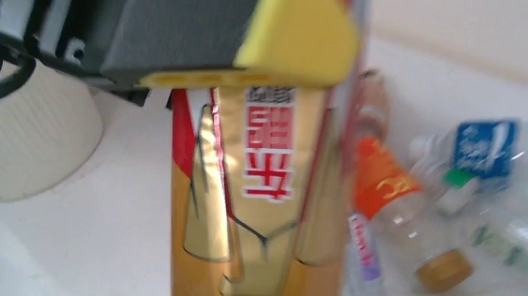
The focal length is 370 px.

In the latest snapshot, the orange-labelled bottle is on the right.
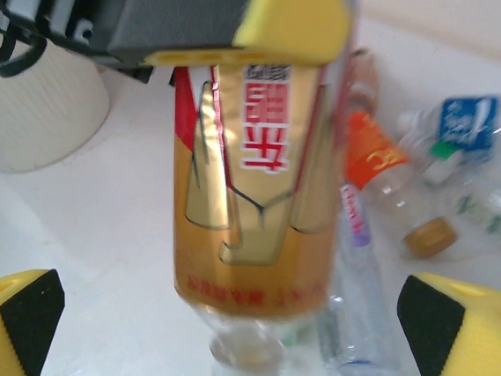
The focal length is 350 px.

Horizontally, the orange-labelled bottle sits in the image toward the right.
